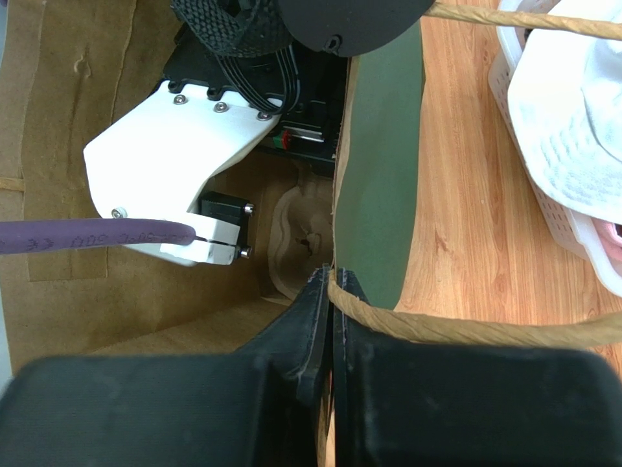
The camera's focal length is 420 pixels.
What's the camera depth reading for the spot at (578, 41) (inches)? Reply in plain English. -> It's roughly 11.8 inches from the lens.
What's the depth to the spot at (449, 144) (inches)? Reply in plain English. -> It's roughly 16.0 inches from the lens.
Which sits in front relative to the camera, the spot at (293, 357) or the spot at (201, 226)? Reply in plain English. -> The nearer one is the spot at (293, 357).
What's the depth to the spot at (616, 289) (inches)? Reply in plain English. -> 12.1 inches from the camera.
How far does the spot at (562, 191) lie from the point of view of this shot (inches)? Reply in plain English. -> Estimated at 11.0 inches.
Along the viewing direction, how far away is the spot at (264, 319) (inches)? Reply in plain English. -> Estimated at 12.9 inches.
